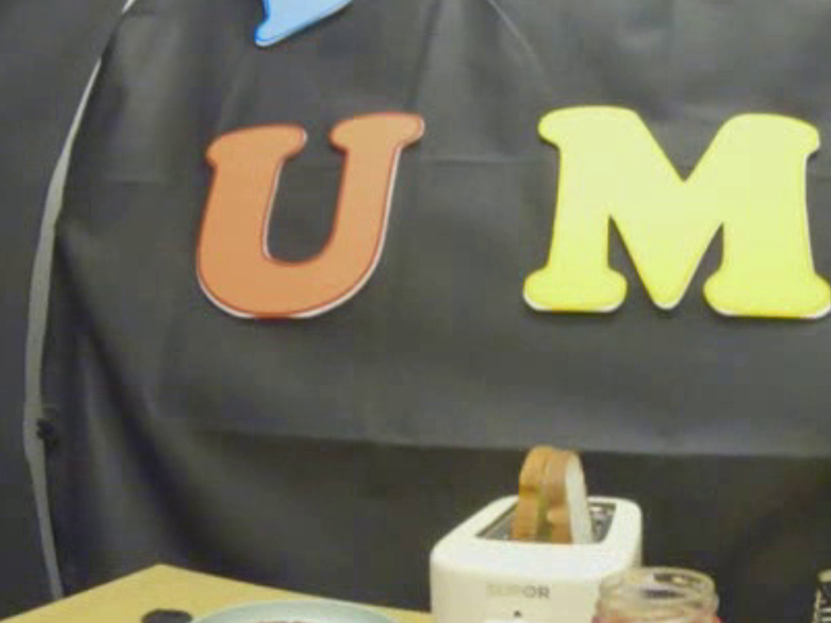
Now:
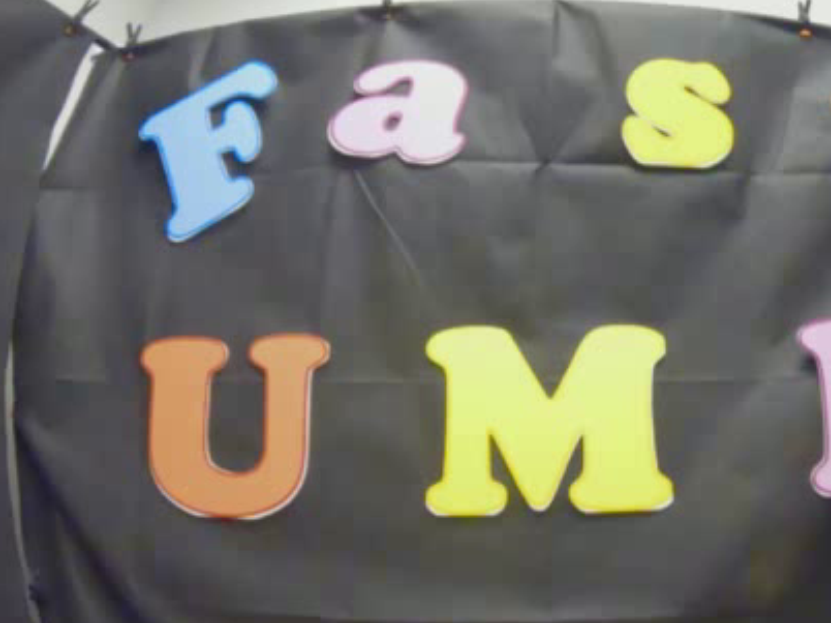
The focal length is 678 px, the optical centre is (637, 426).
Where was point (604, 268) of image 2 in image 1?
[746, 62]
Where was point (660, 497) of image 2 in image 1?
[816, 303]
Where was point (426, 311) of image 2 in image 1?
[542, 93]
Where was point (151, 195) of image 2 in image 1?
[242, 11]
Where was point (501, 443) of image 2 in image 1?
[623, 228]
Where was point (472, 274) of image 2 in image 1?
[596, 59]
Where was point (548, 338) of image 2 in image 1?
[683, 122]
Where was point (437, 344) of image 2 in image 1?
[551, 123]
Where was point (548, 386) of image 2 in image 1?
[682, 168]
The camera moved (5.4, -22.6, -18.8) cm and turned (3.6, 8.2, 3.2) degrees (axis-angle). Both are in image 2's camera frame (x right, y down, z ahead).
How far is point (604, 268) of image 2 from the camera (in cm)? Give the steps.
In image 1: (746, 62)
Lens distortion: too large to triangulate
Depth: about 96.9 cm
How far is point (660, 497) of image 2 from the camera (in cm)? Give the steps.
In image 1: (816, 303)
Lens distortion: too large to triangulate
Depth: about 93.0 cm
